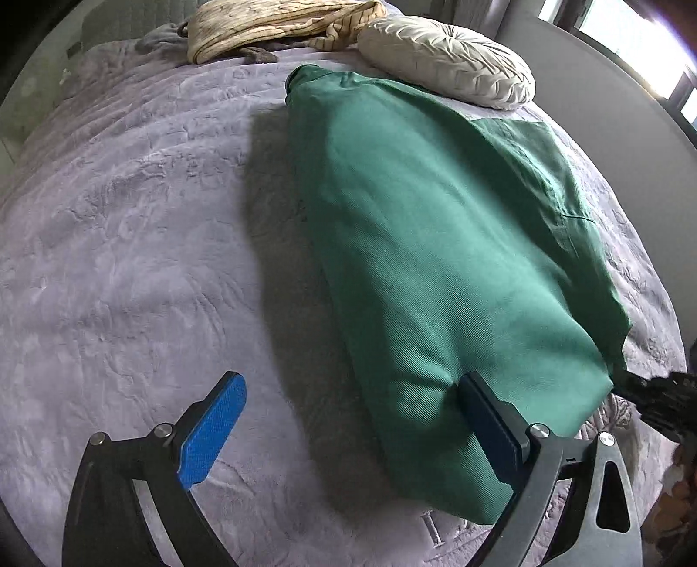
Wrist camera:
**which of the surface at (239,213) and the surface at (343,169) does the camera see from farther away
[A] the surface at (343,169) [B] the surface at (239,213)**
B

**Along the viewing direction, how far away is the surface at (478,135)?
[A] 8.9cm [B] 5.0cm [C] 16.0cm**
C

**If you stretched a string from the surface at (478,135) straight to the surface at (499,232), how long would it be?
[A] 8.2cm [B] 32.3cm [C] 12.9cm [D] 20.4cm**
A

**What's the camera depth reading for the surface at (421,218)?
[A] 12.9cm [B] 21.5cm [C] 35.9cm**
A

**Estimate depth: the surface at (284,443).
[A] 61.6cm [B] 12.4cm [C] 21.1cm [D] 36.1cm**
B

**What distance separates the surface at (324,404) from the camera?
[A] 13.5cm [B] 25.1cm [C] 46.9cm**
A

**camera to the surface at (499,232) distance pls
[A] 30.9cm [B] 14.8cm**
B

